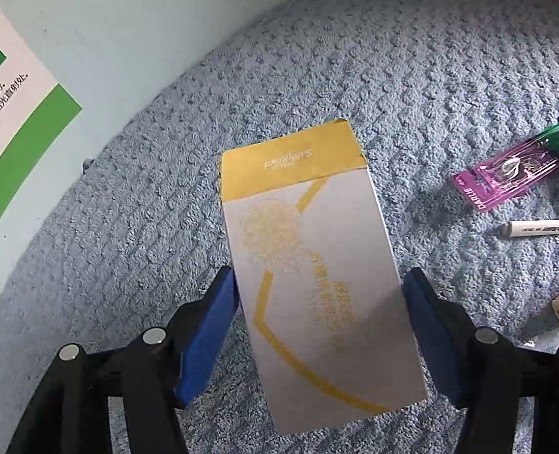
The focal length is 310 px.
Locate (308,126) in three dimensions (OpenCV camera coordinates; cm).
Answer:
(2.8, -10.0, 29.9)

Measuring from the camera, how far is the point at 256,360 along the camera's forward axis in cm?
11.1

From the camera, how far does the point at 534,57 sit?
25.3cm

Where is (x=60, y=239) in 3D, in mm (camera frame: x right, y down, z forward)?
(-296, 23, 348)

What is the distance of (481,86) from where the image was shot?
26.2 centimetres

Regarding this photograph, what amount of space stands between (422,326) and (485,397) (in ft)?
0.133

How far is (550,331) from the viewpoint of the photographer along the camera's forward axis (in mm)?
172

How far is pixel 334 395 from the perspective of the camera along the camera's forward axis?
0.103 meters

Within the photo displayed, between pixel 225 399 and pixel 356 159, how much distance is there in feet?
0.718

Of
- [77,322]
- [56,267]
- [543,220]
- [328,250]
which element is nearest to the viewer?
[328,250]

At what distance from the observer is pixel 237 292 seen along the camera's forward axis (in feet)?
0.389

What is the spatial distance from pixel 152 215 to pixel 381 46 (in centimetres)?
32.3

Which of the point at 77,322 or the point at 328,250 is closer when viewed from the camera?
the point at 328,250

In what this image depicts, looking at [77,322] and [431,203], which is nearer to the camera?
[431,203]

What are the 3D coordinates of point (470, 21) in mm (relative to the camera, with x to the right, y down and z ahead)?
(250, -275, 296)

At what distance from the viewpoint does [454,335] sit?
7.3 centimetres

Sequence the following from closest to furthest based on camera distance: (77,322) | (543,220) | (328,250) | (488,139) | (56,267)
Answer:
(328,250) → (543,220) → (488,139) → (77,322) → (56,267)

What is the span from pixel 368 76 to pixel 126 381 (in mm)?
338

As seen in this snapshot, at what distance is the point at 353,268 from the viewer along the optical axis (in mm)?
110

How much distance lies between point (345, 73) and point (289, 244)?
27.1cm

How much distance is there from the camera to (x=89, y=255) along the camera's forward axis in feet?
1.054

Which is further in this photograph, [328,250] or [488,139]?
[488,139]

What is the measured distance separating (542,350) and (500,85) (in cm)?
27.7
